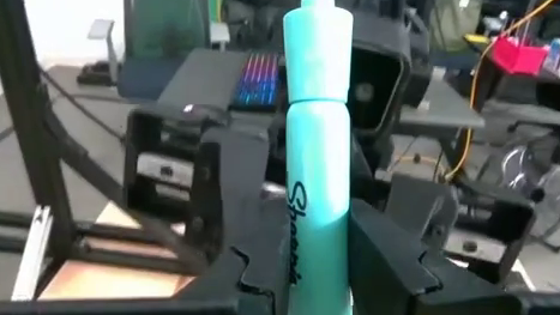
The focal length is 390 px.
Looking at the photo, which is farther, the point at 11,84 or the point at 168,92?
the point at 168,92

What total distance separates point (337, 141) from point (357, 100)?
8.9 centimetres

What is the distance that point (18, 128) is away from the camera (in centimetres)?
49.9

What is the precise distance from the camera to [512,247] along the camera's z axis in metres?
0.168

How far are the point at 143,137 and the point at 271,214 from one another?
10.9cm

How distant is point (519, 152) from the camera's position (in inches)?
68.32

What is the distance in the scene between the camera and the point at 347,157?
9.7 cm

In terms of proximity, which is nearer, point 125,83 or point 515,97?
point 125,83

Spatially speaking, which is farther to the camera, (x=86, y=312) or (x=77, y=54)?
(x=77, y=54)

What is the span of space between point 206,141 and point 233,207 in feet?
0.107

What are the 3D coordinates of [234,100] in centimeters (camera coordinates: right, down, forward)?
(-11.8, -15.0, 101.0)

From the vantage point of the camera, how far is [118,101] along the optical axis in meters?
3.070

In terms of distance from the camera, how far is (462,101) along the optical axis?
0.963 m

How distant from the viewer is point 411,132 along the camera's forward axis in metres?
0.878

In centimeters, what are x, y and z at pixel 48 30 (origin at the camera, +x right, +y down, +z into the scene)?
(-187.9, -103.3, 312.5)

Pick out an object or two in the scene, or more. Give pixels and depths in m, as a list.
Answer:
- teal marker [317, 137]: 0.093 m

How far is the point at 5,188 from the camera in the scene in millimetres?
2142
